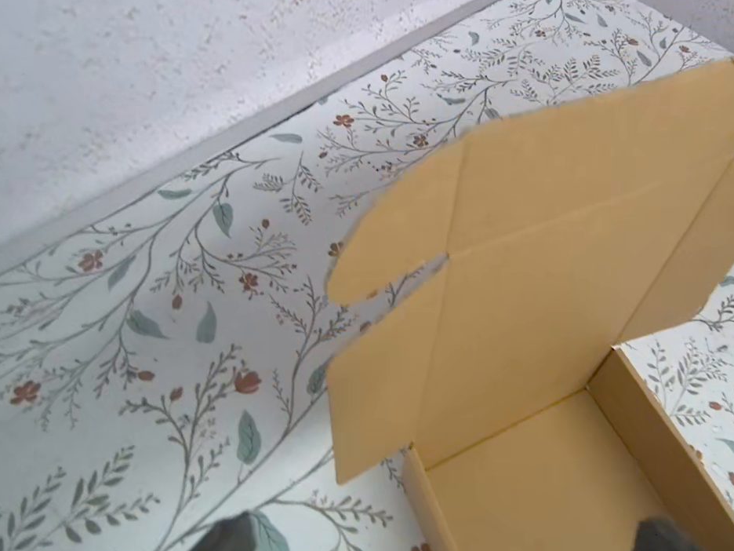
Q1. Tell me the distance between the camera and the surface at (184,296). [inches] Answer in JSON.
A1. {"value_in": 15.2}

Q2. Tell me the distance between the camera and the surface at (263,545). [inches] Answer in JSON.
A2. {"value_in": 12.1}

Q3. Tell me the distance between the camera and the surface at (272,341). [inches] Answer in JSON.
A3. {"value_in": 14.6}

